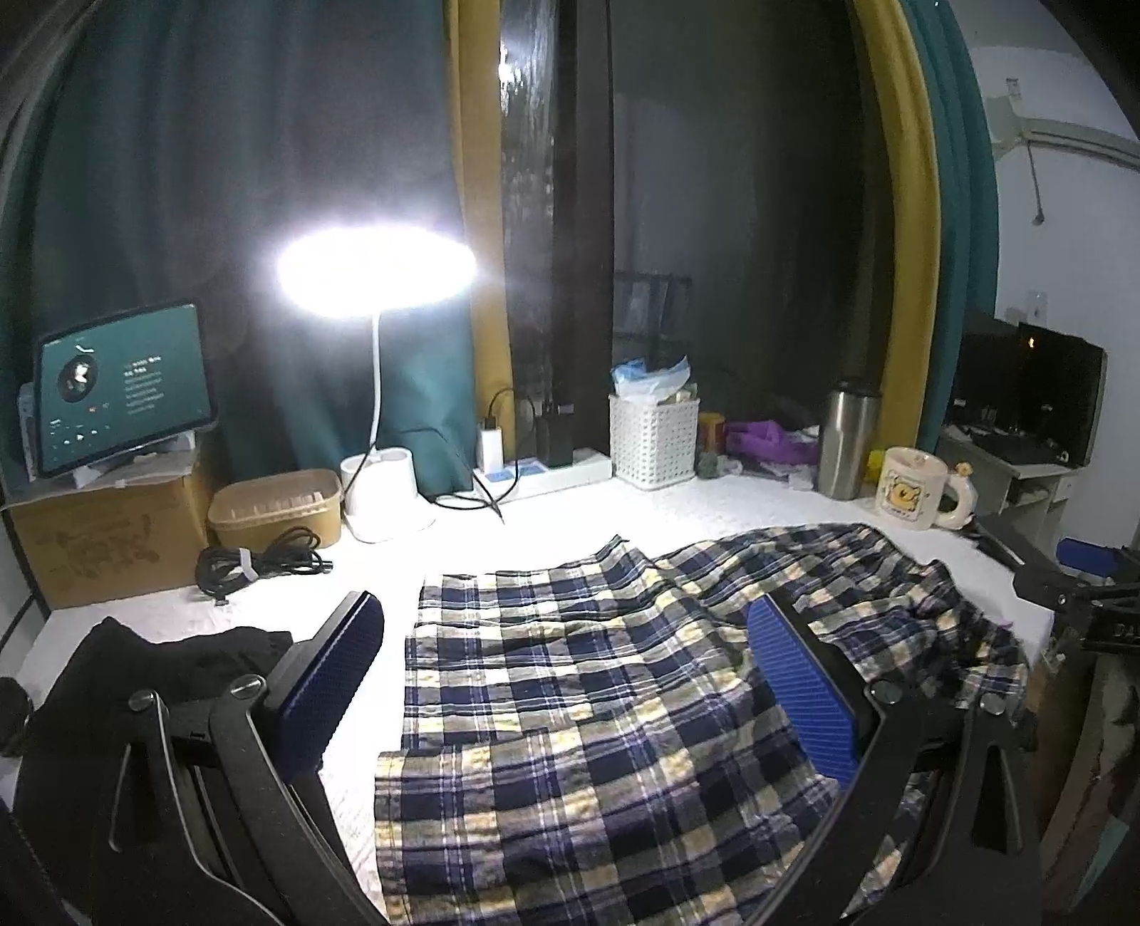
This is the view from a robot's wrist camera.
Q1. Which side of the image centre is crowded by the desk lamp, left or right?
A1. Left

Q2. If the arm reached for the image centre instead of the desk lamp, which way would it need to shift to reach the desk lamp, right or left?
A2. Left

